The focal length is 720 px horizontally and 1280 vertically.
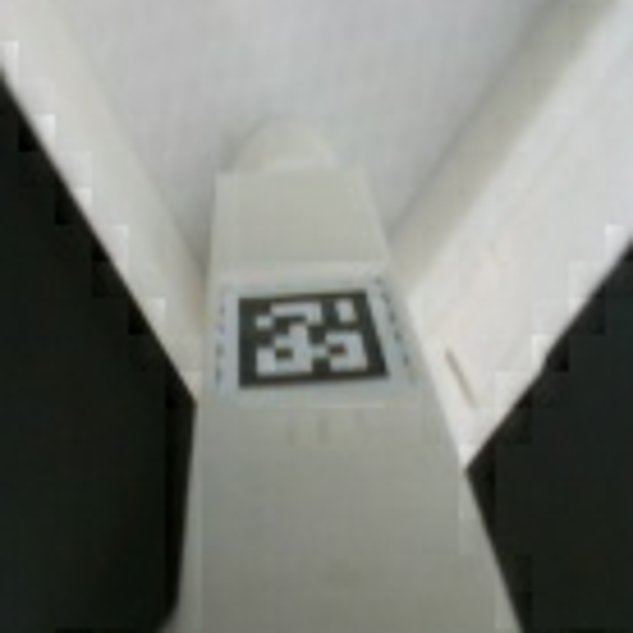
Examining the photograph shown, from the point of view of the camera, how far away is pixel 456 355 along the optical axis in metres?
0.17

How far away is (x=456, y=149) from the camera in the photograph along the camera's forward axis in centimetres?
17.9

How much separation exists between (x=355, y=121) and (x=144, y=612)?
9.7cm

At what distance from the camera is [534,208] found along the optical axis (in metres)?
0.16

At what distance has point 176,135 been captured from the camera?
0.573ft

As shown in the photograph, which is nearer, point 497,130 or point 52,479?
point 497,130

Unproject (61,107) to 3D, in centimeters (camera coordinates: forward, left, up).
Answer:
(14.7, 5.2, 2.4)

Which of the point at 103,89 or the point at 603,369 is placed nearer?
the point at 103,89

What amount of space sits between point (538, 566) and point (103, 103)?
13.9 centimetres

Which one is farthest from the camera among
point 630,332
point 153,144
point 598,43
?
point 630,332

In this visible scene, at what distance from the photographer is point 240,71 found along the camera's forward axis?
0.17 m

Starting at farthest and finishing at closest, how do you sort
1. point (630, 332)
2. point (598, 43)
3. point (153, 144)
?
point (630, 332)
point (153, 144)
point (598, 43)

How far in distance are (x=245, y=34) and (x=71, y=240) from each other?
0.05 meters

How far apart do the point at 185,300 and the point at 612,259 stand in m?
0.10

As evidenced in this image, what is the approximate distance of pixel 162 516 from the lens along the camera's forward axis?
198mm

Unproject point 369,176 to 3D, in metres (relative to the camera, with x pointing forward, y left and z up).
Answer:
(0.181, -0.013, 0.020)

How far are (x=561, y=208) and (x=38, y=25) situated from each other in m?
0.12

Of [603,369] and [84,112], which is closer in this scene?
[84,112]

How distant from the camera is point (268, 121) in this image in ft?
0.58

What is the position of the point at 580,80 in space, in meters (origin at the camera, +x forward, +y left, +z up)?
(0.155, -0.055, 0.028)

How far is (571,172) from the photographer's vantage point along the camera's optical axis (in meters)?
0.16

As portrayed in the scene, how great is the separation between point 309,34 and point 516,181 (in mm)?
52

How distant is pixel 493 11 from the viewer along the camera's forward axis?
0.578 feet
